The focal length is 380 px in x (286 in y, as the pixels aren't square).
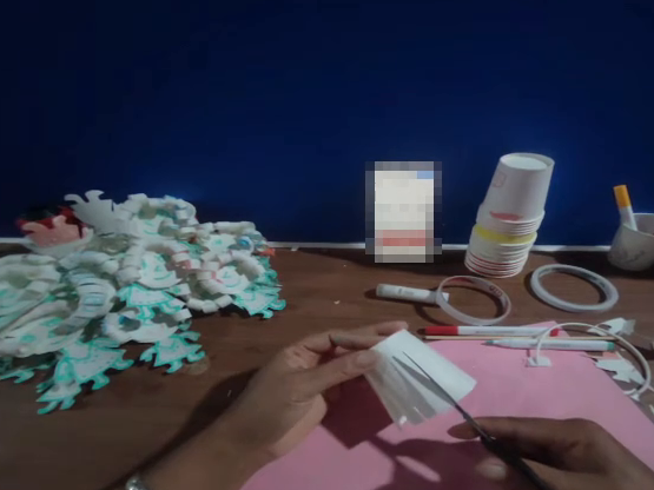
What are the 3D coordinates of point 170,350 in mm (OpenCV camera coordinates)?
(-151, 140, 389)

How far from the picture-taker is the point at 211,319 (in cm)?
43.0

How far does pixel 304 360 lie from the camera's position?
0.909 feet

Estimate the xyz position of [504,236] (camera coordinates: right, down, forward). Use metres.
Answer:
(0.195, -0.013, 0.390)

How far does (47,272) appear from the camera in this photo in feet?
1.302

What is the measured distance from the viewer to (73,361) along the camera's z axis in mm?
365

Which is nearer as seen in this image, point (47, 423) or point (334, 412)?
point (334, 412)

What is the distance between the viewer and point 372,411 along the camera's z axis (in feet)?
0.970

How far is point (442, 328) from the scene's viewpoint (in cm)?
36.0

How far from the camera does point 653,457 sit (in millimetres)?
230

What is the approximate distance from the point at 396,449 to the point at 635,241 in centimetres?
40.1

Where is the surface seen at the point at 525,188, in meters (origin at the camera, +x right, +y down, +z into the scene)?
(0.195, -0.074, 0.351)

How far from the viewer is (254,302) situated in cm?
43.3

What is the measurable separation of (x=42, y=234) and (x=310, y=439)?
1.130ft

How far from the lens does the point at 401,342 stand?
26.3cm

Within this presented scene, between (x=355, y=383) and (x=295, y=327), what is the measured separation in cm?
11.4

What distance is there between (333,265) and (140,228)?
219 millimetres

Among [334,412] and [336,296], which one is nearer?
[334,412]

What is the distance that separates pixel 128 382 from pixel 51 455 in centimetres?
7.9

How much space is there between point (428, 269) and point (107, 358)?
356 millimetres

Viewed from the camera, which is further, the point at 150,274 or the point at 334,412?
the point at 150,274
